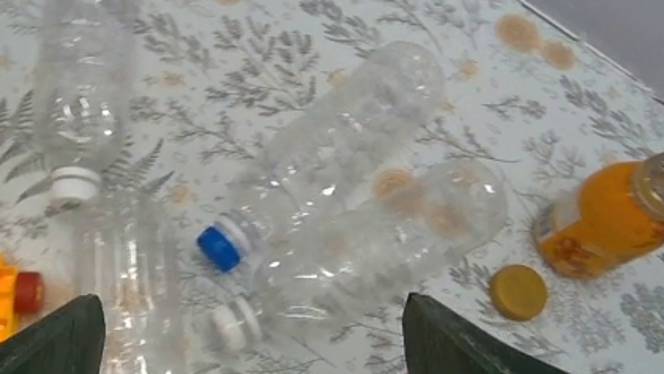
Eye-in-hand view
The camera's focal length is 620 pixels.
If the yellow cap at (519, 292) is dragged toward the orange bottle at (631, 205), which side of the yellow cap at (519, 292) trails, right or left?
A: right
B: left
B: left

When the yellow cap at (519, 292) and the orange bottle at (631, 205) are slid together sideways, which edge of the yellow cap at (519, 292) makes contact, right or left?
A: left
B: right
B: right

